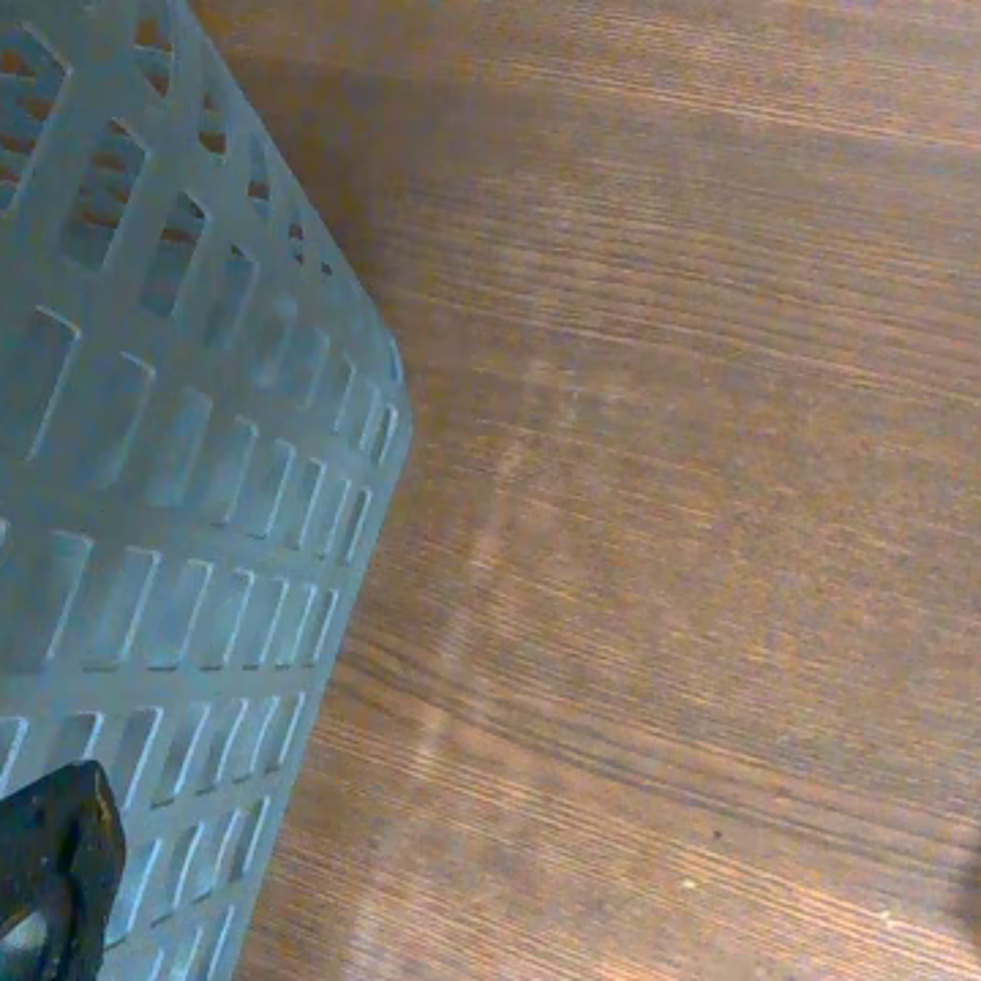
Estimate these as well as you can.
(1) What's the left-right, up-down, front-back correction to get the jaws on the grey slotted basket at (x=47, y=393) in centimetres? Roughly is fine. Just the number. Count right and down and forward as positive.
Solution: (-9, -2, +8)
